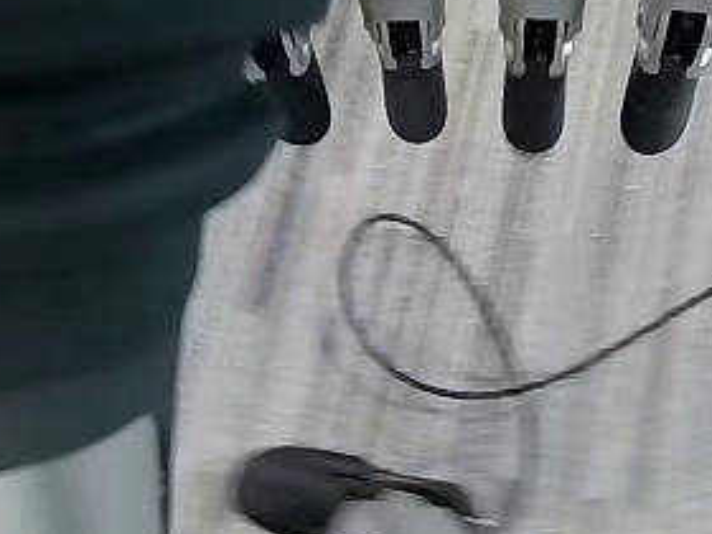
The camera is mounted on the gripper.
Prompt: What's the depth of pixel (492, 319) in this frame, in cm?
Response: 62.9 cm.

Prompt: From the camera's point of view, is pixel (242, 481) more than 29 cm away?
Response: Yes.

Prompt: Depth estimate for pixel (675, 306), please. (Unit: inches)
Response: 24.7 in.

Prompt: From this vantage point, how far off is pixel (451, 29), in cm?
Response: 70.0 cm.

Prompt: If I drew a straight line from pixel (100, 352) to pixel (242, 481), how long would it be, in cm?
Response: 55.9 cm.

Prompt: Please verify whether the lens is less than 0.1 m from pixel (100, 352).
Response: Yes.

